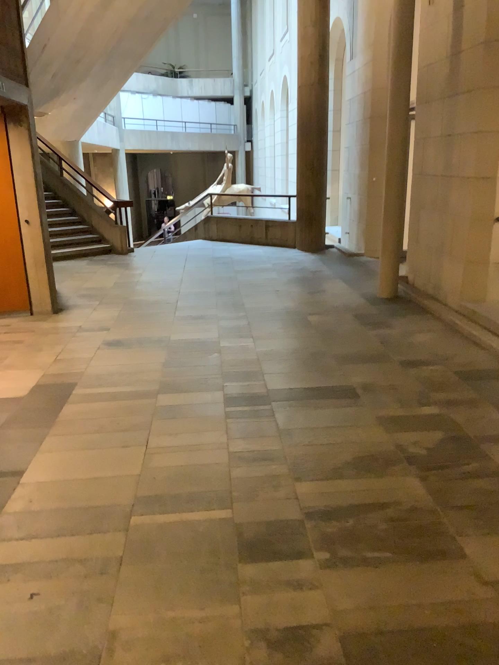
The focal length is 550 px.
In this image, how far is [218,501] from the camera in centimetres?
256

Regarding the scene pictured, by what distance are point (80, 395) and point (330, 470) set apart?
1.89 m

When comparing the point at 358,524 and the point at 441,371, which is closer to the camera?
the point at 358,524

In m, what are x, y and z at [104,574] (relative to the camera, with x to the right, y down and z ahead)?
(-0.55, 0.95, 2.11)

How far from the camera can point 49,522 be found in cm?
244

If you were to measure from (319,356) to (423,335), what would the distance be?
1049mm

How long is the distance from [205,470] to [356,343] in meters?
2.27

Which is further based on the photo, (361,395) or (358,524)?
(361,395)

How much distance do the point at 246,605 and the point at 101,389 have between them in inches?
89.7

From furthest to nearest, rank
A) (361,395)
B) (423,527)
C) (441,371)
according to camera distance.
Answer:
(441,371) → (361,395) → (423,527)

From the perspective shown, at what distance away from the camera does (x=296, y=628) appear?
1.84m

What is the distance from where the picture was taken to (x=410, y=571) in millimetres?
2088

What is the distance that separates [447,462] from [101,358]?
281 centimetres

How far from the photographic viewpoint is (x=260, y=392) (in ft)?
12.5

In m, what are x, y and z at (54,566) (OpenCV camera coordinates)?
(-0.76, 0.94, 2.16)

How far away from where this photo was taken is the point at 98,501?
2.58 metres

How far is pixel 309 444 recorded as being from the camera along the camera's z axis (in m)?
3.08

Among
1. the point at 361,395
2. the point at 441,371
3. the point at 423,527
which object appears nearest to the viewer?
the point at 423,527

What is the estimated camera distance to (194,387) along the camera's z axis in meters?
3.91

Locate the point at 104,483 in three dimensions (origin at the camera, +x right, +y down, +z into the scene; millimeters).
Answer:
(-713, 780, 2730)

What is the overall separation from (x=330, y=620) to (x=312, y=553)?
345 millimetres

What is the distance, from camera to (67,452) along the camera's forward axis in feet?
10.0
